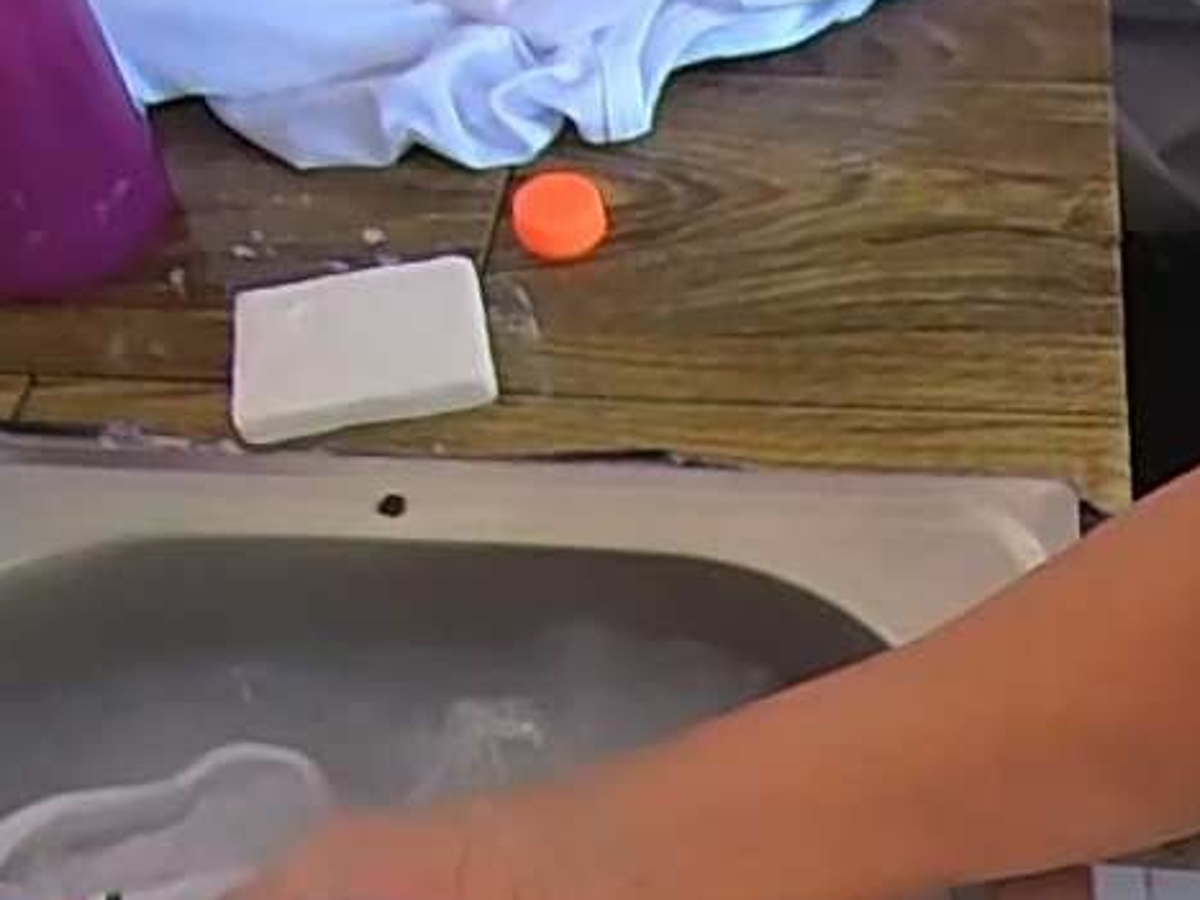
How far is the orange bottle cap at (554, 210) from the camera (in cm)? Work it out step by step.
Edges: (510, 217), (609, 217)
True size ≈ 3.5 cm
Size in pixels = 609 - 510 = 99 px
Focal length ≈ 1580 px
Depth = focal length × true size / size in pixels = 1580 × 3.5 / 99 = 55.9 cm
